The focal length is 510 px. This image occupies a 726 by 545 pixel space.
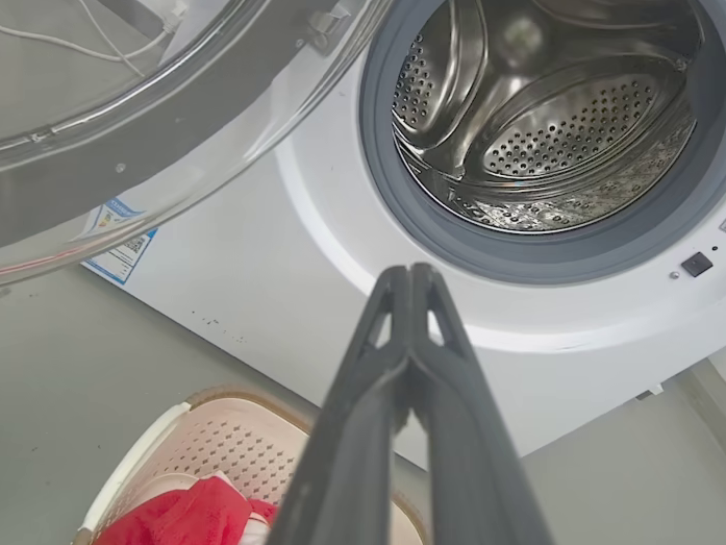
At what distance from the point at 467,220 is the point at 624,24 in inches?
16.10

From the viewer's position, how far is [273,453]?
1.769 feet

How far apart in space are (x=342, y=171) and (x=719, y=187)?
348 millimetres

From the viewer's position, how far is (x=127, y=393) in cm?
59.3

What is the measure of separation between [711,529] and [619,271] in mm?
1048

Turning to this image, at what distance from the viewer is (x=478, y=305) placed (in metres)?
0.553

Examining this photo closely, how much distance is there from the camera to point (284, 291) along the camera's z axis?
57.8 centimetres

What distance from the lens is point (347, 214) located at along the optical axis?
523 mm

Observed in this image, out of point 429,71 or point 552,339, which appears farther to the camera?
point 429,71

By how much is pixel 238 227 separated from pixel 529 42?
51.8 cm

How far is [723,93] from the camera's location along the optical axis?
38.5 cm

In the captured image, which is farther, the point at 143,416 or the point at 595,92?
the point at 595,92

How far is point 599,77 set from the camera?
72.5cm

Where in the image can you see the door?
(70, 76)

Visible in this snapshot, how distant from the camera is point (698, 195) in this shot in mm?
433

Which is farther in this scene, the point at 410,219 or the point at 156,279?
the point at 156,279

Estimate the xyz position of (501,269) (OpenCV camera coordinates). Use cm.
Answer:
(14.4, -0.3, 52.3)

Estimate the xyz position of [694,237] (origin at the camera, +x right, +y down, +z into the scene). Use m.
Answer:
(0.318, -0.033, 0.459)
